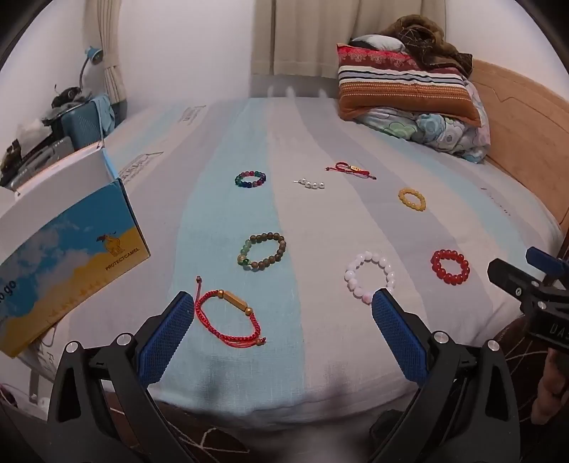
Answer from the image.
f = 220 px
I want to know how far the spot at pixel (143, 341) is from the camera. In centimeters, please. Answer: 6.2 centimeters
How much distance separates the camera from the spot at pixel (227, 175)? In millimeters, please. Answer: 432 millimeters
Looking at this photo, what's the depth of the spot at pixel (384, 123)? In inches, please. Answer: 28.7 inches
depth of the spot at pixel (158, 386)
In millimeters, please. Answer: 133 millimeters
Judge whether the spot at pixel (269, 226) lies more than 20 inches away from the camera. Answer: No
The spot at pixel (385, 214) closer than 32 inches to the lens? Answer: Yes
